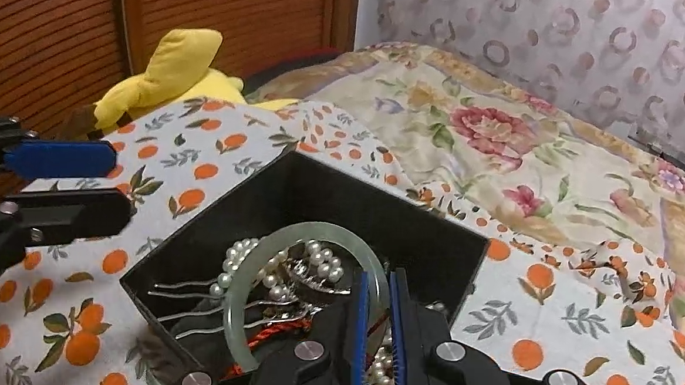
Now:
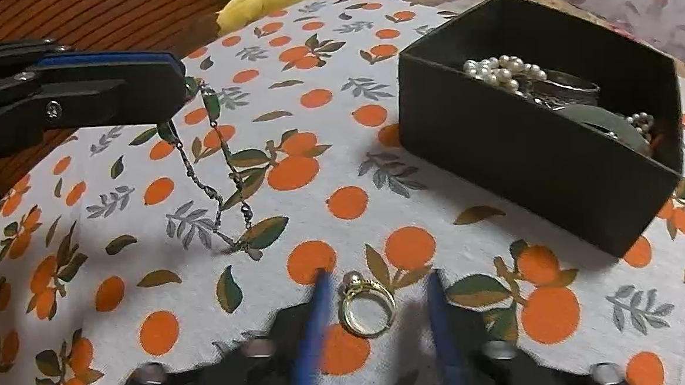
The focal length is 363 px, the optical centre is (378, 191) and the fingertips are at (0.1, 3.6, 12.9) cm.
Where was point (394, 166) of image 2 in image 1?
[153, 357]
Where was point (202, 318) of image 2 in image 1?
out of view
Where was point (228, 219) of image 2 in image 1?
[39, 381]
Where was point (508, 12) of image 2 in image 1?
[296, 175]
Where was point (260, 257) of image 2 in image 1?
out of view
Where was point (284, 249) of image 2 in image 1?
out of view
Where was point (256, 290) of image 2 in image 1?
out of view
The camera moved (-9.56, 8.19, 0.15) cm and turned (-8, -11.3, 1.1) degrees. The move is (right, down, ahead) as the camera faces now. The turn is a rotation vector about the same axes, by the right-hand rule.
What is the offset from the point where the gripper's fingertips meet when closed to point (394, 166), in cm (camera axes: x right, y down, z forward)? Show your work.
Same point in image 1: (153, 357)
Lens distortion: too large to triangulate
Depth ≈ 18.4 cm
Right of the camera = (x - centre x) · depth / focal length = (394 - 378) · 18.4 / 363 = 0.8 cm
Down from the camera = (y - centre y) · depth / focal length = (166 - 191) · 18.4 / 363 = -1.3 cm
Offset = (right, down, depth) - fingertips = (0.8, -1.3, 18.4) - (0.1, 3.6, 12.9) = (0.7, -4.9, 5.5) cm
Would closing now pinch that exact spot? no
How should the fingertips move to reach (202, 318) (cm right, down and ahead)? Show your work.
Same point in image 1: out of view, so can't triangulate
Depth ≈ 13.2 cm
Right of the camera ≈ -7.4 cm
Down from the camera ≈ 5.3 cm
Offset = (right, down, depth) - fingertips = (-7.4, 5.3, 13.2) - (0.1, 3.6, 12.9) = (-7.5, 1.7, 0.3) cm
Would closing now pinch that exact spot? no
